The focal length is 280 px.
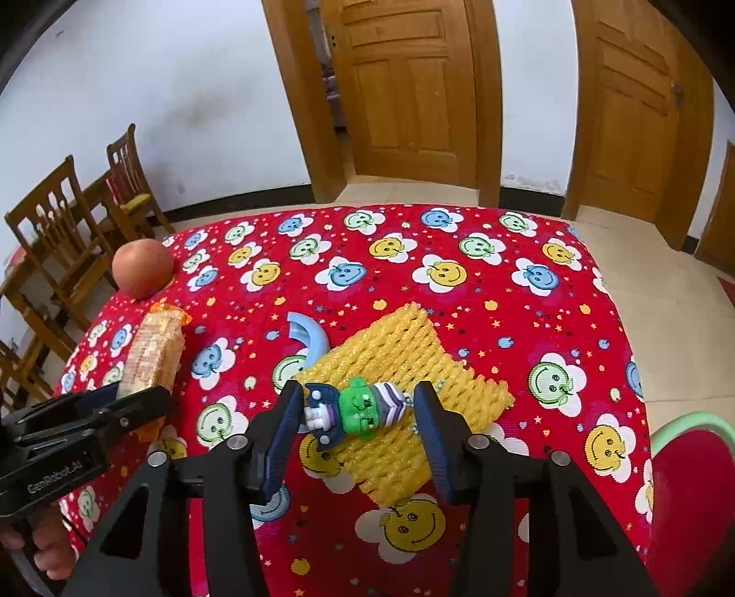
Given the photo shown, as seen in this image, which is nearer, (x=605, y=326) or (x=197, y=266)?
(x=605, y=326)

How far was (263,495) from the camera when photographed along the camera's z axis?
62 mm

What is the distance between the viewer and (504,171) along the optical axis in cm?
107.0

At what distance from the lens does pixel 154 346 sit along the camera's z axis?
148mm

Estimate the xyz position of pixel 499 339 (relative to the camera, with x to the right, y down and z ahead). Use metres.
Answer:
(0.080, 0.014, 0.151)

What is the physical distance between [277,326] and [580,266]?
239 mm

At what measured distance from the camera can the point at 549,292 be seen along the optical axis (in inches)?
6.55

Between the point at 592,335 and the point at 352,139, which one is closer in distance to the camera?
the point at 592,335

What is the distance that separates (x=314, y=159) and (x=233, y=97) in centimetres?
60.3

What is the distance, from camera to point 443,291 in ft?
0.601

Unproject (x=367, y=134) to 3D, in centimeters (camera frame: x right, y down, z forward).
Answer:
(3.8, -105.6, 142.3)

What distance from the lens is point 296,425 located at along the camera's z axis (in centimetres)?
9.9

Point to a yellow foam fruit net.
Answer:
[395,349]

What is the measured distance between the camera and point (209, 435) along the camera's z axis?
5.44 inches

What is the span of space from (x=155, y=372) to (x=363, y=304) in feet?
0.466

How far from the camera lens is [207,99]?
1.063 meters

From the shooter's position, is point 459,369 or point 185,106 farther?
point 185,106

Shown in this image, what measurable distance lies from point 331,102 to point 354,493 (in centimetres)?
185.4
